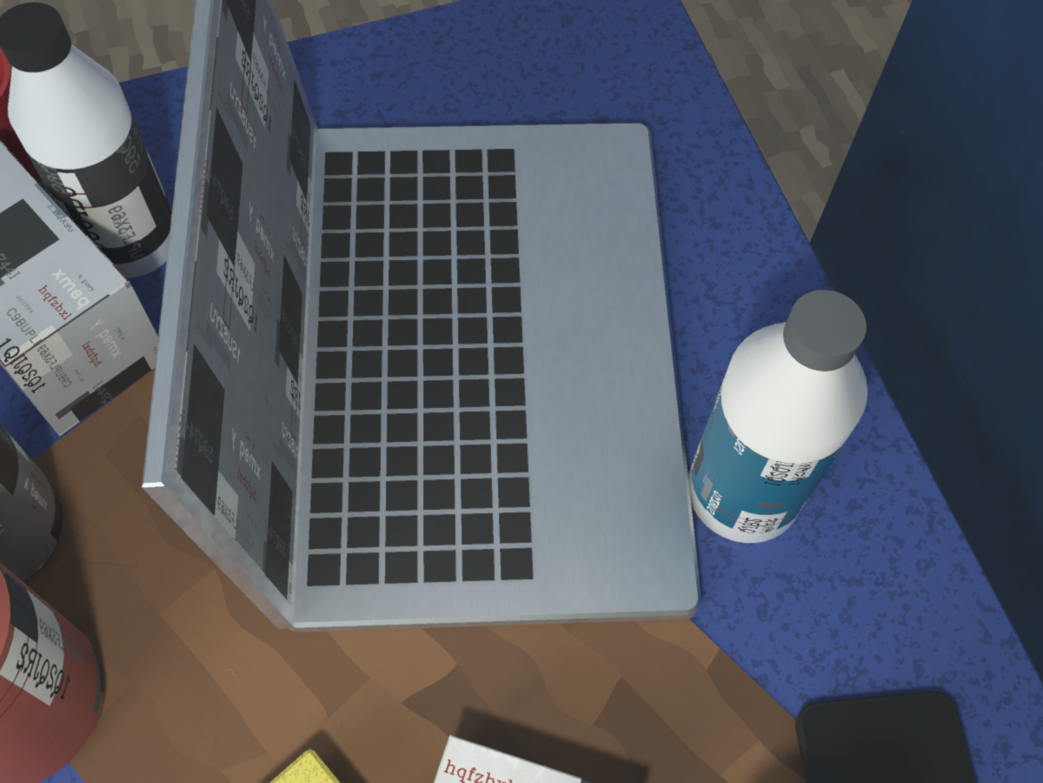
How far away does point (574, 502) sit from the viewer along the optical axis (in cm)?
60.8

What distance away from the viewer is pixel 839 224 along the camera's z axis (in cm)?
119.4

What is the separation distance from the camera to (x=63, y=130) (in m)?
0.567

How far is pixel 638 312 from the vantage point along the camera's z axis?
65.9 cm

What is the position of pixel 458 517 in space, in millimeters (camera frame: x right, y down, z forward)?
(-32, 63, 603)

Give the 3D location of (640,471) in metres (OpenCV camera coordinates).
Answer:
(0.061, 0.041, 0.616)

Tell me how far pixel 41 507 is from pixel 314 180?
0.789ft

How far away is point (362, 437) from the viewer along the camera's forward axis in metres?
0.621

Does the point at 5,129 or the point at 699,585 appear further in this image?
the point at 5,129

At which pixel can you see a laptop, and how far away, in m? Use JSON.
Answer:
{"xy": [415, 360], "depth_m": 0.641}

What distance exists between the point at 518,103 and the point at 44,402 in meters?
0.331

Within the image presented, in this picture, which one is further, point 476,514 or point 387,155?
point 387,155

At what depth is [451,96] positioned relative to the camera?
29.18 inches

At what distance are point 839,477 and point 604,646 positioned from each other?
0.515ft

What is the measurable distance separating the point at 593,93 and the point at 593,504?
27.8 cm

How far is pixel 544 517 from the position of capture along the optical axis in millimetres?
604

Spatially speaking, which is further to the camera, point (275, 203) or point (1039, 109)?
point (1039, 109)

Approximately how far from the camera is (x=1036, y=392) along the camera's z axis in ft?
3.113
